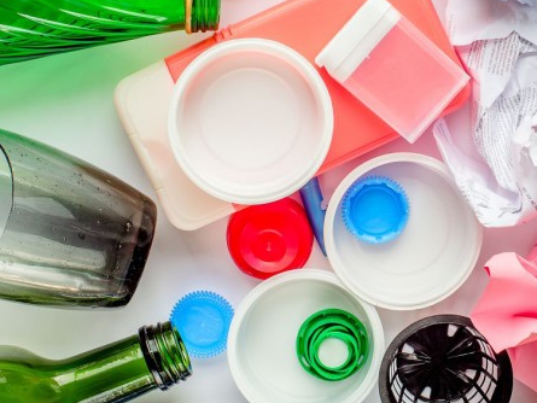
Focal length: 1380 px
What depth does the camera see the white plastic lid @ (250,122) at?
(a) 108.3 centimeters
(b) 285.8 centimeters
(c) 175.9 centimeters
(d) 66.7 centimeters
d
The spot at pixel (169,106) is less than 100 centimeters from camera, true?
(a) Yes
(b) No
a
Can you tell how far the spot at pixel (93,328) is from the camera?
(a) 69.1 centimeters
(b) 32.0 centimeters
a
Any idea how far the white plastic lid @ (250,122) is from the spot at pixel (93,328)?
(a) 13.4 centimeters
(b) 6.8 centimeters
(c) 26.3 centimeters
a
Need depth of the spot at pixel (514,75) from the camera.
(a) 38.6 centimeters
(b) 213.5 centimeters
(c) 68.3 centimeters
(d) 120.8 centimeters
c
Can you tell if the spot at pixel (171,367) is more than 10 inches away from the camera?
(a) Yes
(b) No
a
